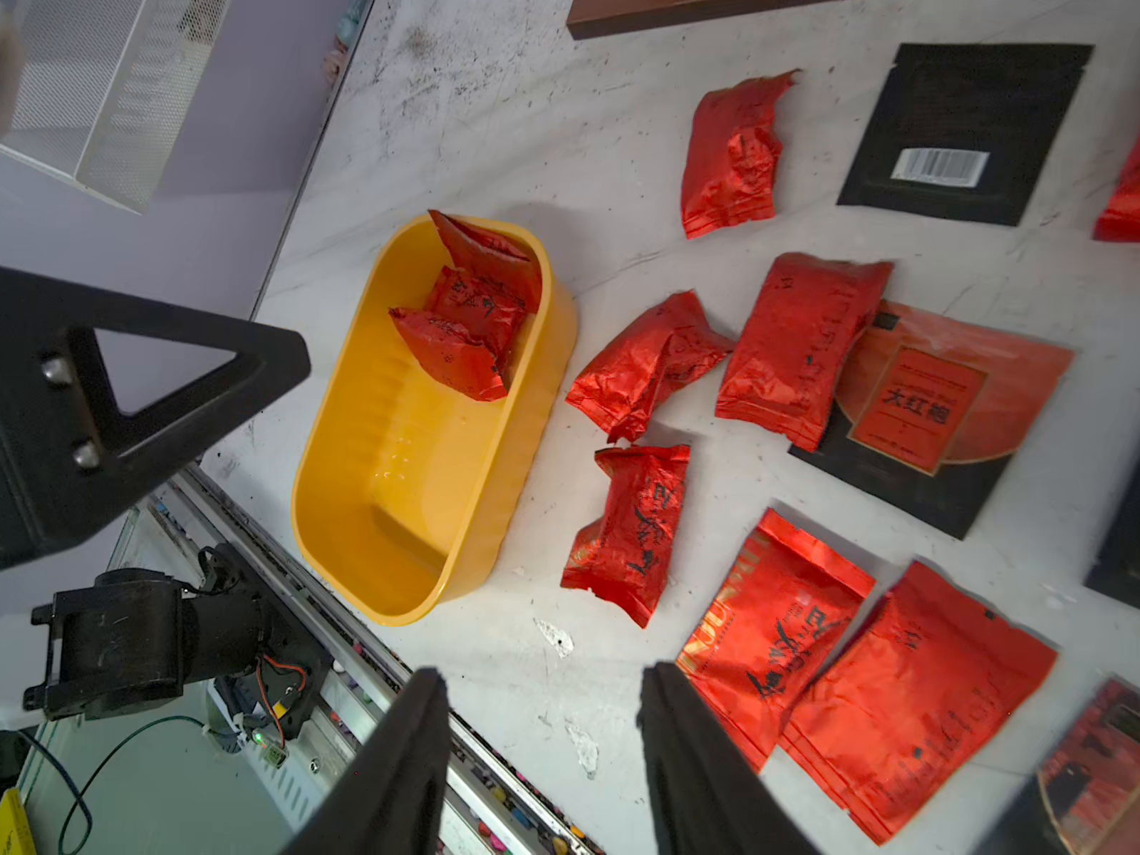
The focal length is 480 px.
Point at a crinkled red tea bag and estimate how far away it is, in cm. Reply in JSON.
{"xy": [670, 345], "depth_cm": 26.6}
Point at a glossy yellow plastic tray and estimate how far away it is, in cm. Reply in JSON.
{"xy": [417, 458], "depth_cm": 38.7}
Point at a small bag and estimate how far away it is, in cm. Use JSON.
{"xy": [788, 600], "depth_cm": 23.2}
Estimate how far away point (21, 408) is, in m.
0.11
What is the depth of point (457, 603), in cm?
34.4
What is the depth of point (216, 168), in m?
0.57
